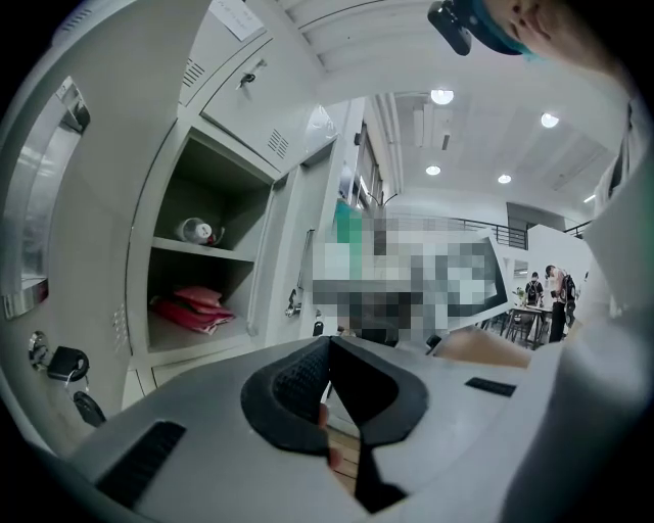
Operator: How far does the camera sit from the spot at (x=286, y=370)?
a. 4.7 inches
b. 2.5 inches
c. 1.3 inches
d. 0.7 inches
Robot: b.
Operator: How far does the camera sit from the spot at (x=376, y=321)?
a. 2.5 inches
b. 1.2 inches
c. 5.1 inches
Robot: c.
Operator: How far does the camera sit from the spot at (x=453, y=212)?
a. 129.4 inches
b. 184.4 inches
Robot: b.
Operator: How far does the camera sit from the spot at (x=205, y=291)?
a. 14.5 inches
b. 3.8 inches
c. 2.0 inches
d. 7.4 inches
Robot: a.
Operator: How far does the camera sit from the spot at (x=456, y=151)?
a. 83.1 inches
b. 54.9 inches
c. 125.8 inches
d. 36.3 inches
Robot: c.
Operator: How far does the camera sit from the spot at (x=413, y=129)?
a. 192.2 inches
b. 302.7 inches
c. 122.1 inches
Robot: c.
